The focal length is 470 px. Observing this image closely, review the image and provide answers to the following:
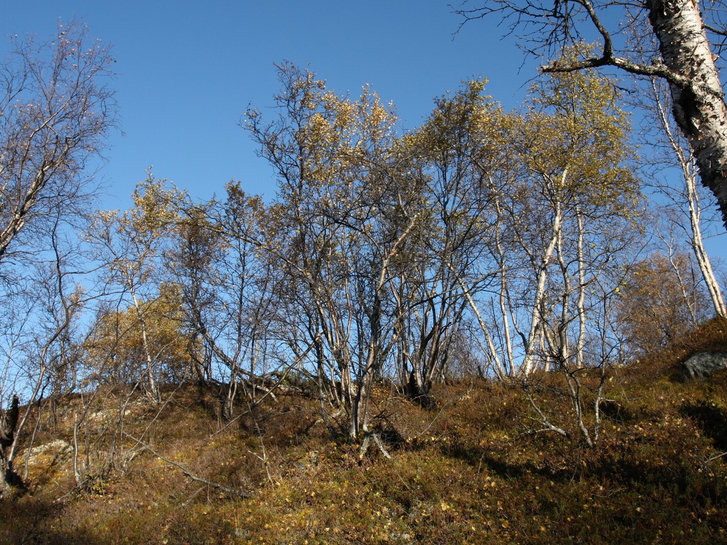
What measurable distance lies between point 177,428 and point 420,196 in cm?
1049

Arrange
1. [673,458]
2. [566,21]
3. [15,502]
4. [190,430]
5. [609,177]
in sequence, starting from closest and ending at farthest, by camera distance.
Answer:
[566,21]
[673,458]
[15,502]
[609,177]
[190,430]

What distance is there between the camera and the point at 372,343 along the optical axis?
862 centimetres

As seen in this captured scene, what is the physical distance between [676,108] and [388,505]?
19.3 feet

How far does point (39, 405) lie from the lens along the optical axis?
36.2 ft

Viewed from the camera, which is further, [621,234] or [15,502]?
[621,234]

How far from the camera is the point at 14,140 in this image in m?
9.82

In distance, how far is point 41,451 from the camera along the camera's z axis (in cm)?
1328

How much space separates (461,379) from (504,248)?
13.2ft

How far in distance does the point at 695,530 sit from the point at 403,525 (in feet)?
10.5

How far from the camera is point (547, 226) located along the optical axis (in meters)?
12.6

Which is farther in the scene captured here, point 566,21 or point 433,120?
point 433,120

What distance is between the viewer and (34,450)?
1339cm

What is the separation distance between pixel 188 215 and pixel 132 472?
6.18 metres

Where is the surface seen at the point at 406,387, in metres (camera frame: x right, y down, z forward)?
(1.17, 3.12, 12.66)

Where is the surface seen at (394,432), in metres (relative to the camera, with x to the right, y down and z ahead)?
(0.60, 3.06, 9.00)

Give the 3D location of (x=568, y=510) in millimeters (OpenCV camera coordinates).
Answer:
(2413, 2797, 5473)

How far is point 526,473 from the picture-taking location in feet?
21.5

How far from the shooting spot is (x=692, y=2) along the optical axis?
372 cm

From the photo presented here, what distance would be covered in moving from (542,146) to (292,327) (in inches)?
314

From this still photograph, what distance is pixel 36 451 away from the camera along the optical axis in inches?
524

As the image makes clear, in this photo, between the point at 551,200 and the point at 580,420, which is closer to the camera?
the point at 580,420

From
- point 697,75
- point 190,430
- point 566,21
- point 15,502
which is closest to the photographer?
point 697,75
